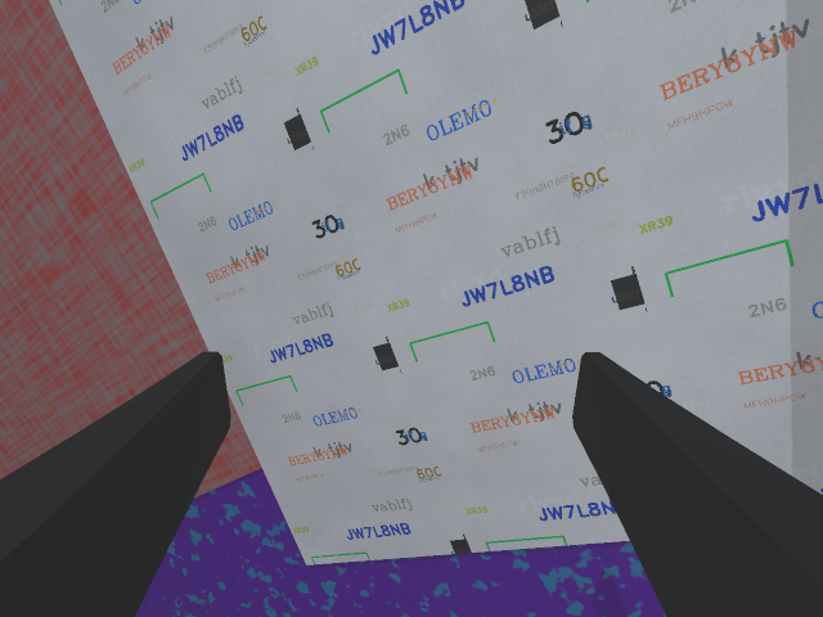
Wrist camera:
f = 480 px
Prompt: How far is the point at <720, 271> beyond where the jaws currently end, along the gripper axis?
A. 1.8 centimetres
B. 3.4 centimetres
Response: B. 3.4 centimetres

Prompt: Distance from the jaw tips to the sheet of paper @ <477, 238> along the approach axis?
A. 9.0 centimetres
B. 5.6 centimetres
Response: B. 5.6 centimetres

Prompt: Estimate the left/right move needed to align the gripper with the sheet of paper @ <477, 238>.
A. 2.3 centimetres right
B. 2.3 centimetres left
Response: A. 2.3 centimetres right

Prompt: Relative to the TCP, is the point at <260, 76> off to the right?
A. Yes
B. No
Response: B. No

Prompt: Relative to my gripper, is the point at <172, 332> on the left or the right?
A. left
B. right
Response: A. left

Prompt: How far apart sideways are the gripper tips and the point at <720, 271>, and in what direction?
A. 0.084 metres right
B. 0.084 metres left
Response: A. 0.084 metres right

